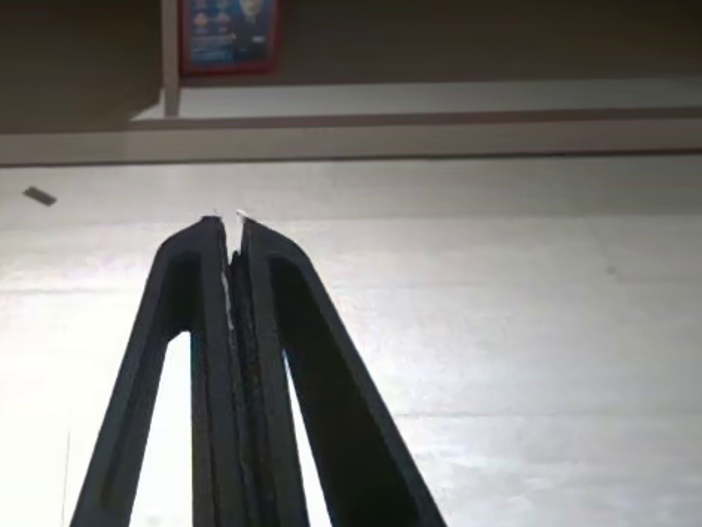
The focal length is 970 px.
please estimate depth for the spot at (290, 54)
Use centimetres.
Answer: 140.9 cm
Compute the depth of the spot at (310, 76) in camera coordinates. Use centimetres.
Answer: 136.7 cm
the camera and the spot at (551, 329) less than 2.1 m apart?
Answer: Yes
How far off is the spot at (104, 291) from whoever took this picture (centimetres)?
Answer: 111.4 cm
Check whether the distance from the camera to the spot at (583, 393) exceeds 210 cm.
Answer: No
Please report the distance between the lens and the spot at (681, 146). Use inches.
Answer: 56.4 in
